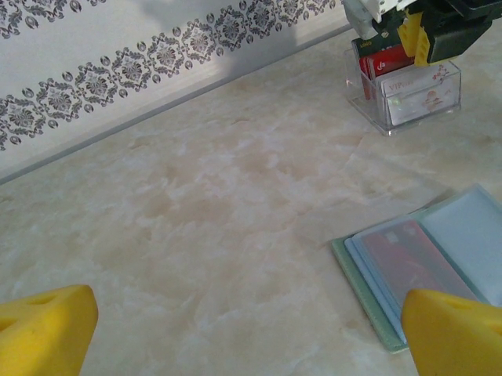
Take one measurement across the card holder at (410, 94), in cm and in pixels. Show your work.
Actual size ≈ 7.7 cm
Opposite edges: (396, 132), (404, 67)
Size in the image = √((404 - 396)² + (132 - 67)²) = 65 px
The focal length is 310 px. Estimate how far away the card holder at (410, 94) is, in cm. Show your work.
Depth = focal length · actual size / size in the image = 310 · 7.7 / 65 = 36.7 cm
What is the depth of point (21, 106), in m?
0.45
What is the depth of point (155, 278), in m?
0.32
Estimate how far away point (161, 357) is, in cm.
26.4
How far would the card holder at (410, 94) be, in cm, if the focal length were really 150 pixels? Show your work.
Depth = focal length · actual size / size in the image = 150 · 7.7 / 65 = 17.8 cm
